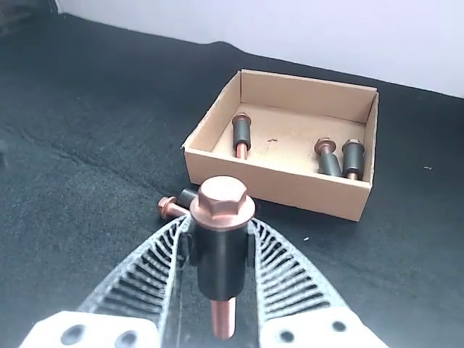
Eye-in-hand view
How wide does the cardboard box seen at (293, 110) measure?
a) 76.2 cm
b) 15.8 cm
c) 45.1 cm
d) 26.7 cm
b)
